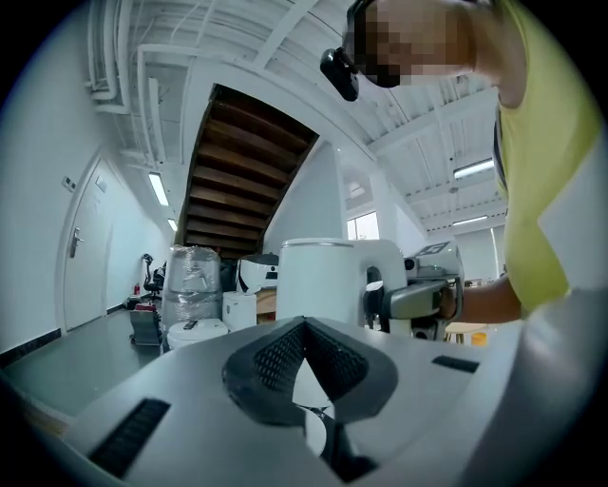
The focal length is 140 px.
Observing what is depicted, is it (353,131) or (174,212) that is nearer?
(353,131)

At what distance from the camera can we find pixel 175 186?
205.4 cm

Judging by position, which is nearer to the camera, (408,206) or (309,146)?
(309,146)

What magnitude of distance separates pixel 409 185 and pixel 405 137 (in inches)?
61.25

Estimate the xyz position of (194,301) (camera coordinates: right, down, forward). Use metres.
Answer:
(-1.007, 0.511, 1.088)

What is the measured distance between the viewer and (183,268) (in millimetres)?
1084

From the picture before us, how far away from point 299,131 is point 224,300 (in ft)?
6.56

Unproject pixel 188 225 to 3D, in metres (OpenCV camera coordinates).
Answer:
(-1.688, -0.290, 1.772)

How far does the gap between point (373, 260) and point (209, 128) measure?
1827 millimetres

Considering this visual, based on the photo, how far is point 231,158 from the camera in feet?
4.58

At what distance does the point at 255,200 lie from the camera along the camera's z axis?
1.99 metres

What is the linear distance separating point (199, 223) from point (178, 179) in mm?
989

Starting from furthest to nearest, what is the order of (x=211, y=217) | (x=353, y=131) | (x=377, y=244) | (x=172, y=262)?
(x=211, y=217) → (x=353, y=131) → (x=172, y=262) → (x=377, y=244)

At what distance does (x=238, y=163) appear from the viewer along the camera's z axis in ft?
4.77

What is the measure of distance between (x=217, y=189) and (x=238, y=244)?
1043mm

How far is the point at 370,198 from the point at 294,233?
9.361 ft

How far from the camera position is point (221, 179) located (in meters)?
1.52

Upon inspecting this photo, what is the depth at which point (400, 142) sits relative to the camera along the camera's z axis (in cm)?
136.7

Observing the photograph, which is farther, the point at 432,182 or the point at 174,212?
the point at 174,212

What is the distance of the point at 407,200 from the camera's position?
2.85 metres

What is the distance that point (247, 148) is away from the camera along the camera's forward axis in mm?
1415

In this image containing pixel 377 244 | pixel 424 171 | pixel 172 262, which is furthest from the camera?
pixel 424 171

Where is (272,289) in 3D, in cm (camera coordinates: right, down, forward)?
(-30.7, 42.8, 134.6)
